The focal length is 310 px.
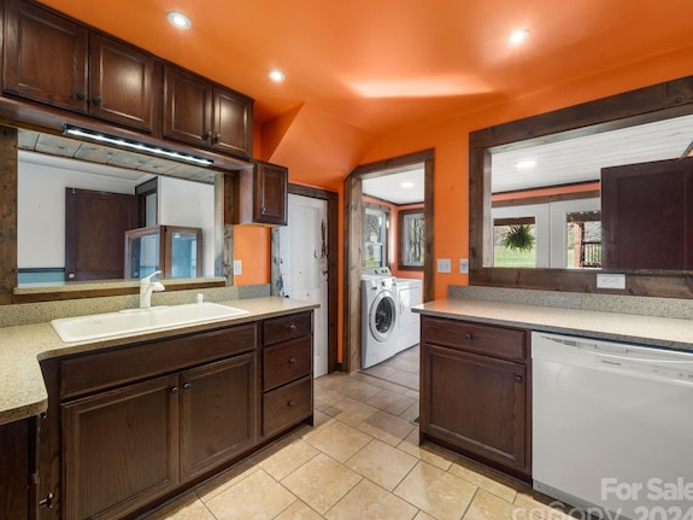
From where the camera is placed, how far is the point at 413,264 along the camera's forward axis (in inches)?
223

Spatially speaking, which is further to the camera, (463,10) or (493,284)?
(493,284)

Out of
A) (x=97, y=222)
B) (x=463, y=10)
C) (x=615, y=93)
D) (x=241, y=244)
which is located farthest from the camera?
(x=97, y=222)

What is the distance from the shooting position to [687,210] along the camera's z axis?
227 cm

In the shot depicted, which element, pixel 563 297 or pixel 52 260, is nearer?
pixel 563 297

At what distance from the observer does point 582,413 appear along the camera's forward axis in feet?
5.07

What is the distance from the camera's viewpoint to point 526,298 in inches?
87.7

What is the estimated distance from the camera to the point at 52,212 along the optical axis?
293 centimetres

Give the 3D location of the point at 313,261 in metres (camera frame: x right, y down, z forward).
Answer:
(-0.35, 0.01, 3.30)

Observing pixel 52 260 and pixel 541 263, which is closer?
pixel 52 260

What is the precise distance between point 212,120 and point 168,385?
163 centimetres

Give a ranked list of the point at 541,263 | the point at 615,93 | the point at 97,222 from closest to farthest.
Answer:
the point at 615,93 < the point at 97,222 < the point at 541,263

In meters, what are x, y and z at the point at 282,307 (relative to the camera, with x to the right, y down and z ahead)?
(-0.45, 0.33, 2.17)

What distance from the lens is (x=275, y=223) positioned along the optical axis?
246 cm

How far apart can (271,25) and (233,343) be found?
1.70 meters

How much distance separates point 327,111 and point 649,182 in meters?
2.47

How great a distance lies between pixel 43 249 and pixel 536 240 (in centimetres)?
637

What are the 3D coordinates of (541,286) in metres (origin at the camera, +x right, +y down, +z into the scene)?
(1.35, 0.19, 2.19)

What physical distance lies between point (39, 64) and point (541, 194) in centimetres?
573

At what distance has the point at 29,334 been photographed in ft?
4.56

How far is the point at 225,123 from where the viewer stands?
2.11m

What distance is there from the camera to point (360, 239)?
11.3ft

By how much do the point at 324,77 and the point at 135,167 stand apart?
1488 mm
